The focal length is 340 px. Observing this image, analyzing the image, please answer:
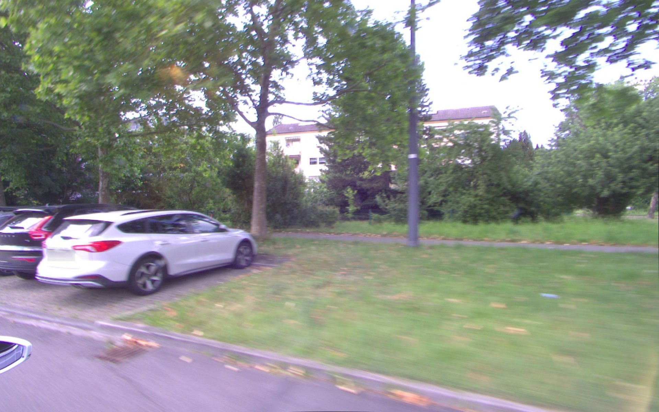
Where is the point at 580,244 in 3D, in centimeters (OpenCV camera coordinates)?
(939, 115, 1265)

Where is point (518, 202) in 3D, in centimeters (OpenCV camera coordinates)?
(1165, -57, 2084)

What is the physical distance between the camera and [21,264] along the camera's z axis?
21.5 ft

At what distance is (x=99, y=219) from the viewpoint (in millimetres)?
5655

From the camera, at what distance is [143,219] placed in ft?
20.4

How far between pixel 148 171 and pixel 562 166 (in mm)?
37220

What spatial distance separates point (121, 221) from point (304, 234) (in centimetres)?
1161

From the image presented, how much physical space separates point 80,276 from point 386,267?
561 centimetres

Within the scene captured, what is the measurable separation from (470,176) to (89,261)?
915 inches

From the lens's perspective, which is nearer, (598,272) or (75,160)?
(598,272)

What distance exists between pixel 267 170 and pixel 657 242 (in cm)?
1412

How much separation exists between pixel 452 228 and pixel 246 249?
12.0m

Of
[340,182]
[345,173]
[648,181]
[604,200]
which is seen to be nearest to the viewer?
[648,181]

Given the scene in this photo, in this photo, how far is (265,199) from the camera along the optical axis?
12.6 meters

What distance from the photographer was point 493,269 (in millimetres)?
7215

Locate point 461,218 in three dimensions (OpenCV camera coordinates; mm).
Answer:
(7593, 361, 19494)

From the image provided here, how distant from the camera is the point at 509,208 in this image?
19432 mm

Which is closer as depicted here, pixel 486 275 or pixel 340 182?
pixel 486 275

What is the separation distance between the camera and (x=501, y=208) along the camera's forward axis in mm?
19501

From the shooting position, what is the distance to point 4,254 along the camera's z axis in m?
6.88

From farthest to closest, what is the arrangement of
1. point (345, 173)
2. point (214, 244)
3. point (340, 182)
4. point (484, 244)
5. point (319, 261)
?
point (345, 173) → point (340, 182) → point (484, 244) → point (319, 261) → point (214, 244)

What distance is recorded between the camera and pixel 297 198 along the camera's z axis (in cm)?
2238

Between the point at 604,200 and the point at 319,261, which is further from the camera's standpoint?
the point at 604,200
